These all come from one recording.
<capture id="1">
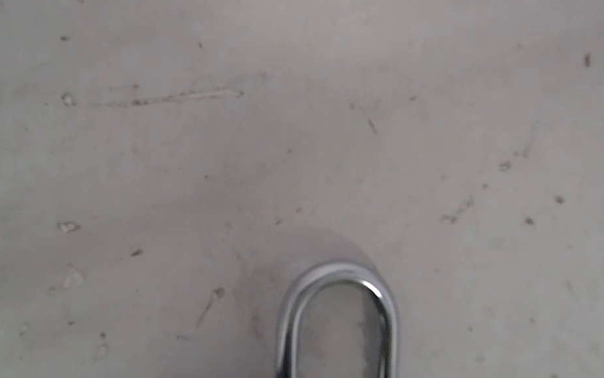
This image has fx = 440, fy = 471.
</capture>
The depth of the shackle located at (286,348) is 98 millimetres.
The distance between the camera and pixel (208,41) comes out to 95 millimetres.
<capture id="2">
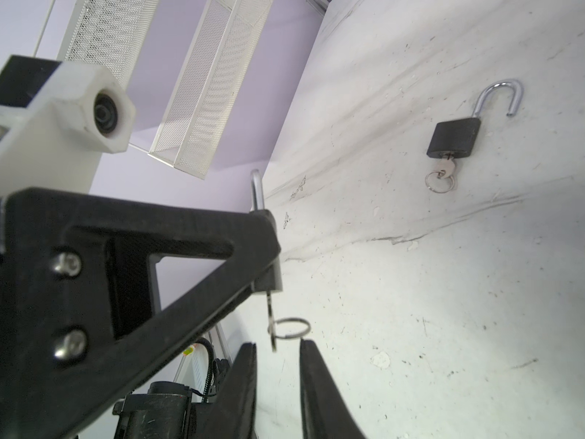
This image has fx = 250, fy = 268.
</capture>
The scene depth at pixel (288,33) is 571 millimetres.
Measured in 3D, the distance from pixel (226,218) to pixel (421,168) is 216 millimetres.
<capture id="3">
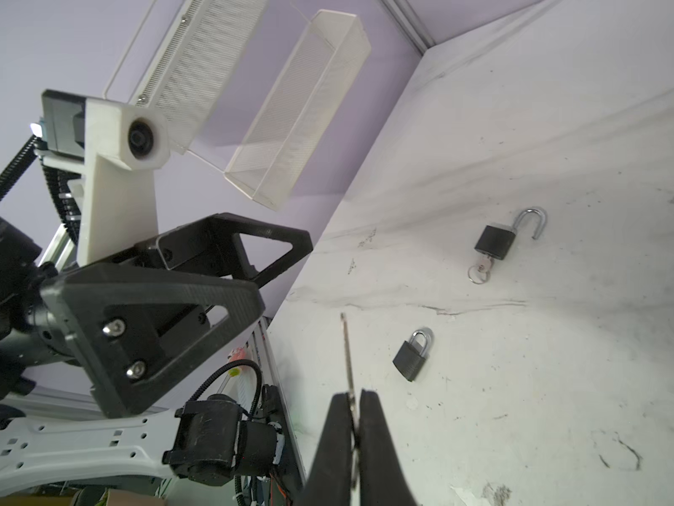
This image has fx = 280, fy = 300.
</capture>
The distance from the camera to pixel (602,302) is 208 millimetres.
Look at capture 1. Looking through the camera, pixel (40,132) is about 91 millimetres away.
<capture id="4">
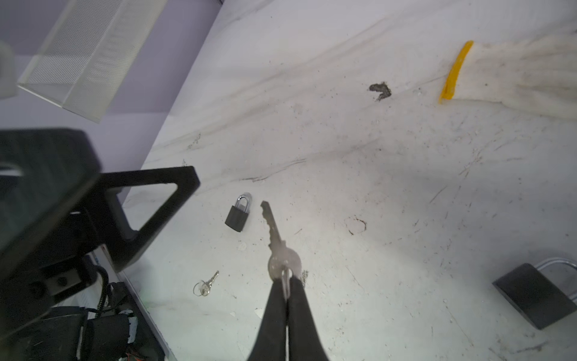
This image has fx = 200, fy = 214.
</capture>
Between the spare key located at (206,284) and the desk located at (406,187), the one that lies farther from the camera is the spare key.
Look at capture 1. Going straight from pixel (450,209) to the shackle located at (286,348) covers 46 millimetres.
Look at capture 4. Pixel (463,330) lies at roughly 166 millimetres from the camera.
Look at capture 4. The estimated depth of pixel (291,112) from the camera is 334 millimetres.
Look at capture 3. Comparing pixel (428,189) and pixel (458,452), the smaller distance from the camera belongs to pixel (458,452).
